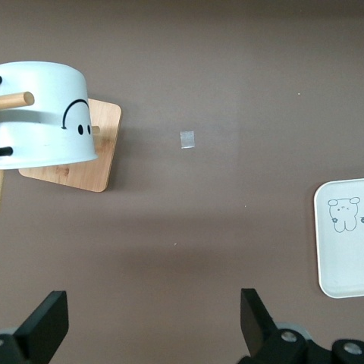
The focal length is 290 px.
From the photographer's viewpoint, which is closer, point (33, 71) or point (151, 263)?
point (33, 71)

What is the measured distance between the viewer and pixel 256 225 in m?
0.548

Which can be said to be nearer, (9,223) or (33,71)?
(33,71)

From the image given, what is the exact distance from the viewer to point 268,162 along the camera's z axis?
1.779ft

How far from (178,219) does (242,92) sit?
0.844ft

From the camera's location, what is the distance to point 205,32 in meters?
0.525

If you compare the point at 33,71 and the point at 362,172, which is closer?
the point at 33,71

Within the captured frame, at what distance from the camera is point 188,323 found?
1.820 ft

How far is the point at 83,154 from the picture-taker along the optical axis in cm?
26.8

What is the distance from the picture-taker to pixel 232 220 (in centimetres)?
54.6

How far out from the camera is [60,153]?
25.1cm

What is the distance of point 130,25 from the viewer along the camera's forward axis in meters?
0.521

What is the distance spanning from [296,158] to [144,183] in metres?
0.283

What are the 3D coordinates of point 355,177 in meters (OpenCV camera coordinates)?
(0.320, -0.008, 0.548)

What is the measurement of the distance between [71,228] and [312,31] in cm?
56.5

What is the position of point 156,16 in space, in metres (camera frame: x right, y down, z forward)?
(-0.045, -0.294, 0.521)

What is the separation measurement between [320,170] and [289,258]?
173 mm

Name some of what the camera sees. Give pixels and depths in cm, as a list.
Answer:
- cup (39, 114): 24.2 cm
